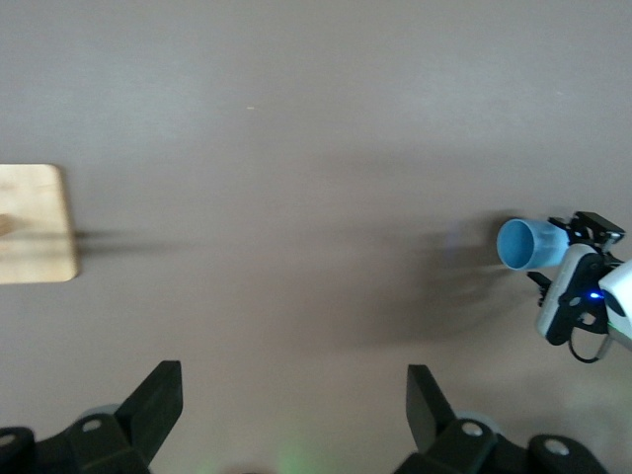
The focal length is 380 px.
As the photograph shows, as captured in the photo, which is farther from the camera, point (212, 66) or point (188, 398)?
point (188, 398)

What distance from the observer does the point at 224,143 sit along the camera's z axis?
0.52 metres

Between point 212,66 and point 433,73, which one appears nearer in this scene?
point 212,66

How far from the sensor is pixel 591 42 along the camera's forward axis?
0.55 meters

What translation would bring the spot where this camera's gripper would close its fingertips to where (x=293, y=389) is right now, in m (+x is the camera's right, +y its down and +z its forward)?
(-0.032, 0.186, 0.474)

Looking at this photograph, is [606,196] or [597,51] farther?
[606,196]

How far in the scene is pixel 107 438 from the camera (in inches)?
4.00

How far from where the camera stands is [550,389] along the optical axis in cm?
71.7

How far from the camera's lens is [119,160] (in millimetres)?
504

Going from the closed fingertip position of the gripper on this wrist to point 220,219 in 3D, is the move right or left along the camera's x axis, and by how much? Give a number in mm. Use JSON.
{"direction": "left", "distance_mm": 129}

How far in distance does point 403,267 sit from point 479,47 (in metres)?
0.33

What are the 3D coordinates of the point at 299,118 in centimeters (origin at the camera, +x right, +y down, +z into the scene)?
(-2.6, -16.7, 52.1)

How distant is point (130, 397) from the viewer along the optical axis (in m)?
0.12

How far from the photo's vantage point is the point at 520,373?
2.286 ft

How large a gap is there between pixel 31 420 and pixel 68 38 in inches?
21.95

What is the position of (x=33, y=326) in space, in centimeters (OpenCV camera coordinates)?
(-41.4, 12.3, 54.8)

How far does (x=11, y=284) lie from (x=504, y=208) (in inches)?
28.86

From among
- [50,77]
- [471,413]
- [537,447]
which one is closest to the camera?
[537,447]

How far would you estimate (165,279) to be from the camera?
0.56m

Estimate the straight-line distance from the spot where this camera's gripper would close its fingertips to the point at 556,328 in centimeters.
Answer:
39.6

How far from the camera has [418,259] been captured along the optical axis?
0.60 m

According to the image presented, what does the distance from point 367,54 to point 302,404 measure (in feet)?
1.81

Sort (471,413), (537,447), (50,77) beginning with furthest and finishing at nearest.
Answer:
(471,413)
(50,77)
(537,447)

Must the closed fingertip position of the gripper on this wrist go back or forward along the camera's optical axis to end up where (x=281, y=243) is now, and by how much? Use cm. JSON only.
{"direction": "forward", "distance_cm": 40.1}

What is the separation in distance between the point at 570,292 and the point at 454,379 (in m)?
0.32

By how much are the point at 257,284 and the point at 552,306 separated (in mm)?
388

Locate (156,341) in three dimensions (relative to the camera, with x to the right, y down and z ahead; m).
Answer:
(-0.248, 0.152, 0.581)
